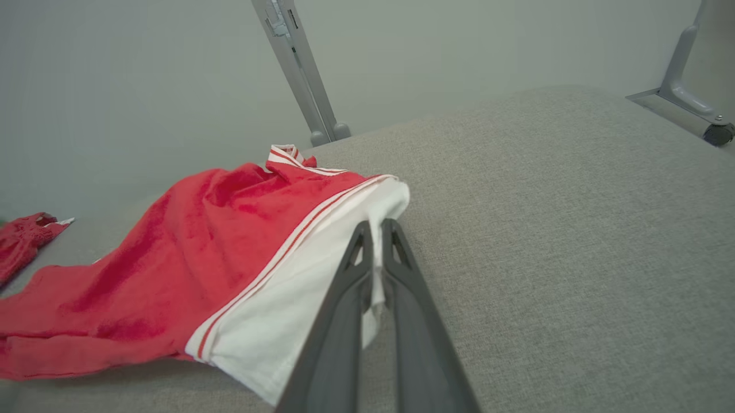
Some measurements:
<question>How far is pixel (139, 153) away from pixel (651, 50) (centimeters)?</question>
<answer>124.5 centimeters</answer>
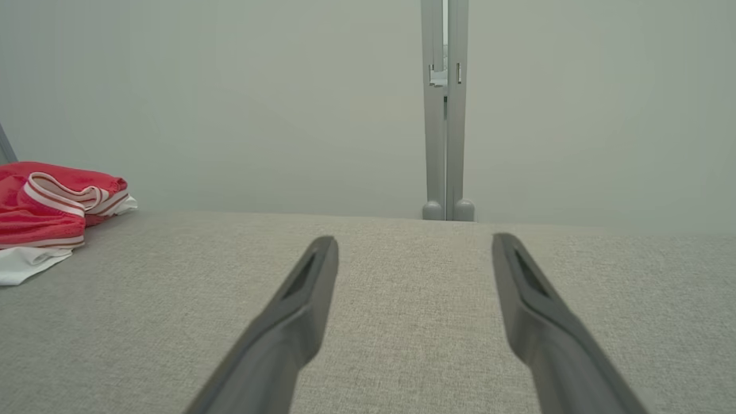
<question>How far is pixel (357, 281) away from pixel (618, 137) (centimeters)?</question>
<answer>51.5 centimeters</answer>
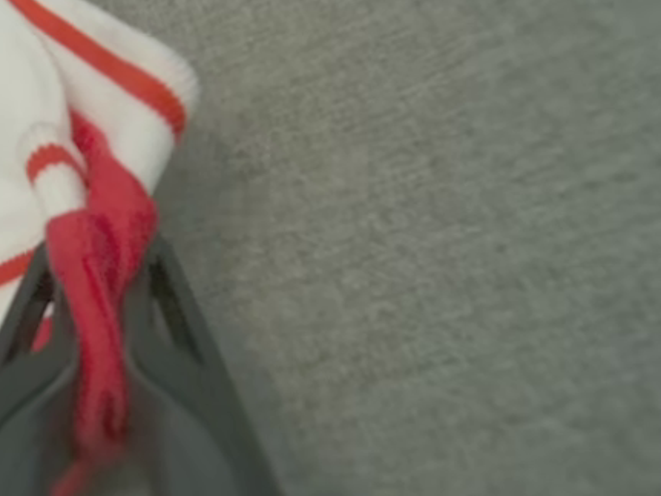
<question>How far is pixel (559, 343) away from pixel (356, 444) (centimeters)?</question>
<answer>2.7 centimeters</answer>
